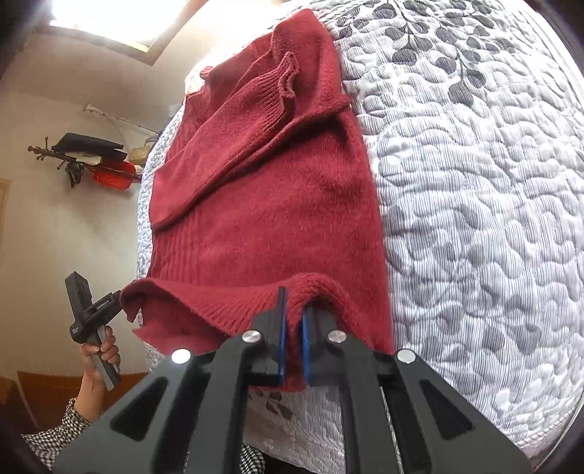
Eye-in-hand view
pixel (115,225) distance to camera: 1.77 meters
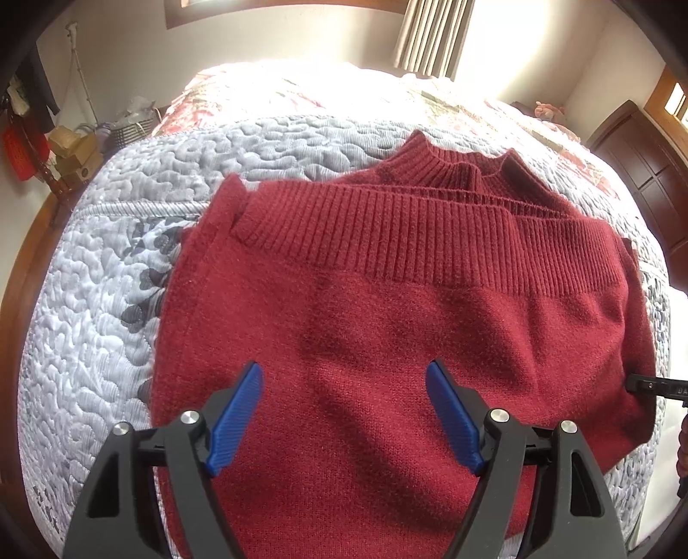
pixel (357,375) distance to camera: 0.15 meters
